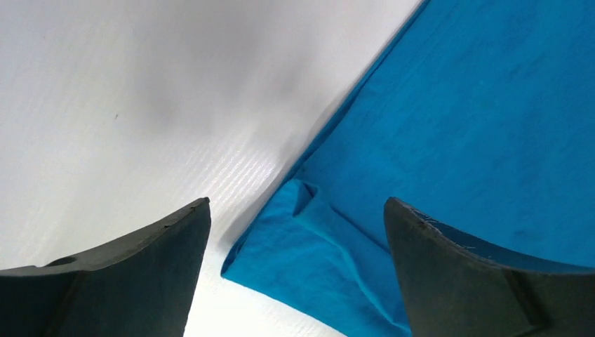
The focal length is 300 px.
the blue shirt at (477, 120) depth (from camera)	0.195 meters
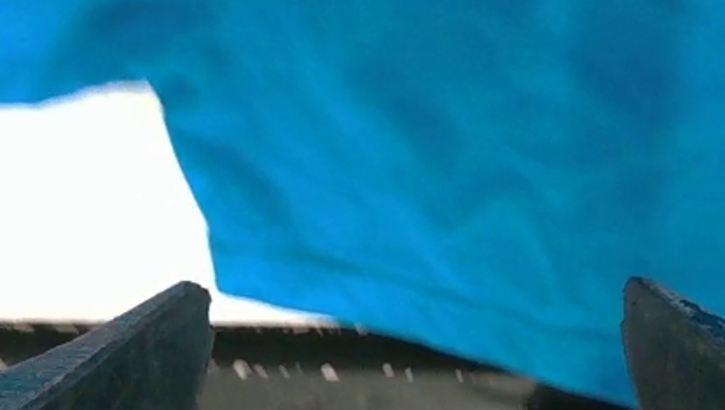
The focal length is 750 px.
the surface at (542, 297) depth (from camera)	0.217 meters
